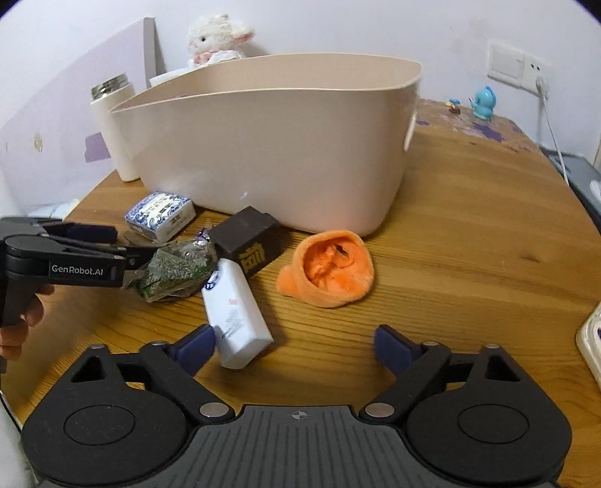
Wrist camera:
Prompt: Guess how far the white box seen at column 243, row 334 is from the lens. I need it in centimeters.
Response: 13.8 cm

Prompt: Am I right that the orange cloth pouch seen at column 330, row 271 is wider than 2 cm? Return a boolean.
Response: true

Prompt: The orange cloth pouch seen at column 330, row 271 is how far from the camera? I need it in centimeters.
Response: 17.1 cm

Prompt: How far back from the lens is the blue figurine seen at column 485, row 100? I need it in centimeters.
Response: 37.3 cm

